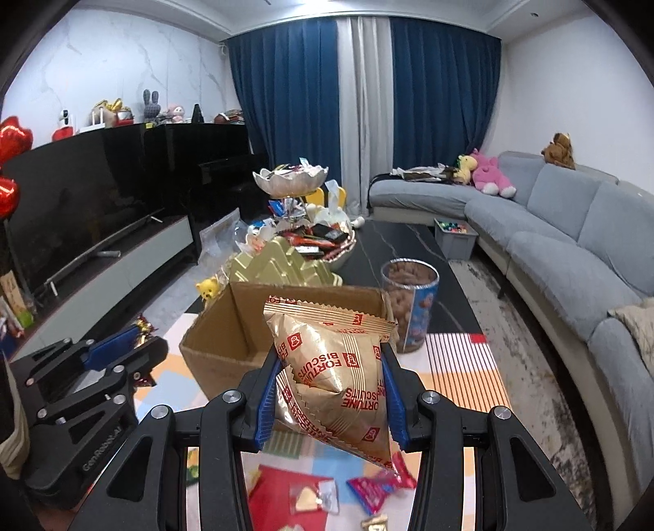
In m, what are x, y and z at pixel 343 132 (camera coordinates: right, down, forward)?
(0.131, -1.512, 2.235)

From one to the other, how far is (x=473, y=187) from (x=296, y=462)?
8.043 feet

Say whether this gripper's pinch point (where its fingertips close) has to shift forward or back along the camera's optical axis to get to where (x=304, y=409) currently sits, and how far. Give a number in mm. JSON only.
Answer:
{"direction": "back", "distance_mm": 43}

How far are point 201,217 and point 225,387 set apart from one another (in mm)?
1802

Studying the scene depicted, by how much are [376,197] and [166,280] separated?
5.516 feet

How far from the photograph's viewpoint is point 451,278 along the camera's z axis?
25.33 inches

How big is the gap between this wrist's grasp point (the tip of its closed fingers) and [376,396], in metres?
0.042

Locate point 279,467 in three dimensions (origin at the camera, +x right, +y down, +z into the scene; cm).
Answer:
(-6.5, 23.8, 25.2)

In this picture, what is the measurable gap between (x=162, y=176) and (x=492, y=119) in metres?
3.210

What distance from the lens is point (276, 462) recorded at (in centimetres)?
25.9

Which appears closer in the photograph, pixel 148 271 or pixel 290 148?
pixel 148 271

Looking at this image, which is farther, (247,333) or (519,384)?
(519,384)

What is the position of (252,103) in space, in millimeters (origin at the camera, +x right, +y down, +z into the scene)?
(-863, -1967, 2176)

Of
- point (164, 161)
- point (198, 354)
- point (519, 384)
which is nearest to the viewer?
point (198, 354)

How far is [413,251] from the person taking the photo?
0.796 metres

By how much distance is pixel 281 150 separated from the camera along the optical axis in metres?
2.367

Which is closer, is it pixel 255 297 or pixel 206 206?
pixel 255 297

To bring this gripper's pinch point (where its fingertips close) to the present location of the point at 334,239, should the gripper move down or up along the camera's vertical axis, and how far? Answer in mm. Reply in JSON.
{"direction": "up", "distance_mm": 131}

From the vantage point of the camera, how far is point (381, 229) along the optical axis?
3.254 ft

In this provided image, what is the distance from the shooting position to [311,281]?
1.261 ft

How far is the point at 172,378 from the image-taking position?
369 millimetres

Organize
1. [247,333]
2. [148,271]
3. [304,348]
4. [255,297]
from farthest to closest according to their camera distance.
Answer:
[148,271] > [247,333] > [255,297] > [304,348]

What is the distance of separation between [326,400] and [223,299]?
0.979ft

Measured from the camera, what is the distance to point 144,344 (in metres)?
0.130

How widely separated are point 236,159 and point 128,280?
1316 mm

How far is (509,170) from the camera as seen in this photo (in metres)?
1.769

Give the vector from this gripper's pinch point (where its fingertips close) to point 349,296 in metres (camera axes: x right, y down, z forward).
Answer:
(0.024, -0.016, 0.207)
